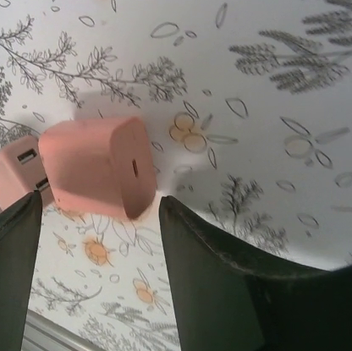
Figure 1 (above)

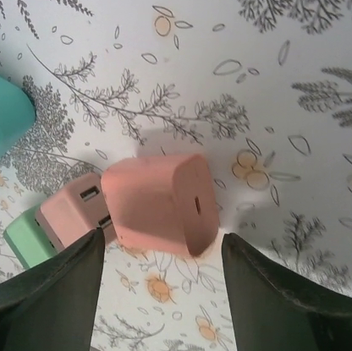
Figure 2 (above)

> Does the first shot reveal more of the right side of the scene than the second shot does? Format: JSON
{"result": "yes"}
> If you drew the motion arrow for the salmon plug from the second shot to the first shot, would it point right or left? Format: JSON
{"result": "left"}
